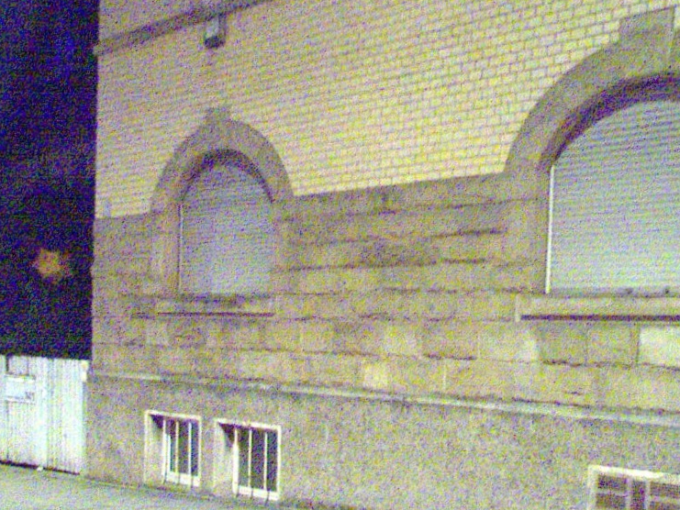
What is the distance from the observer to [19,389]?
39.8 feet

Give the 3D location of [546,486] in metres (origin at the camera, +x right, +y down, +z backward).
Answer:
(1.54, 1.68, -6.68)

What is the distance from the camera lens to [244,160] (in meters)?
9.67

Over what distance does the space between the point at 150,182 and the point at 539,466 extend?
5.67m

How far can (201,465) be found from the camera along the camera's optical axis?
9382mm

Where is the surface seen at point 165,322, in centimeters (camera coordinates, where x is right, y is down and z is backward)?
(-191, 73, -1006)

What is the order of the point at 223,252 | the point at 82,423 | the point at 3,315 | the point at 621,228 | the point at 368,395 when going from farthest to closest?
1. the point at 3,315
2. the point at 82,423
3. the point at 223,252
4. the point at 368,395
5. the point at 621,228

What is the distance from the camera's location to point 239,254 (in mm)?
9621

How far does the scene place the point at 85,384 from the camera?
1093 centimetres

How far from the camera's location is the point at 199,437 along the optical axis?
32.8 ft

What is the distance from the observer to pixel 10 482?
10.9 m

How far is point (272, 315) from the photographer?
29.2 ft

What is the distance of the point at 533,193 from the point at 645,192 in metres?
0.82

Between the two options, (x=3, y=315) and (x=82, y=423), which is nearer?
(x=82, y=423)

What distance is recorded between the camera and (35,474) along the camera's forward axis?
37.6 ft

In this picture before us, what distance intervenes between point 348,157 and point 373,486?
2873mm

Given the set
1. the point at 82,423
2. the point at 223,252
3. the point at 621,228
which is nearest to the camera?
the point at 621,228

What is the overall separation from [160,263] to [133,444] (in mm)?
2003

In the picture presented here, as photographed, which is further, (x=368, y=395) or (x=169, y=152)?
(x=169, y=152)

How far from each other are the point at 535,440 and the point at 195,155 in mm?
4933

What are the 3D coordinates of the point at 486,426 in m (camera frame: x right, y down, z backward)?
(1.15, 1.30, -7.05)

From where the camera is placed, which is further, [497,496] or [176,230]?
[176,230]

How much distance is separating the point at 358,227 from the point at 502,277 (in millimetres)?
1586
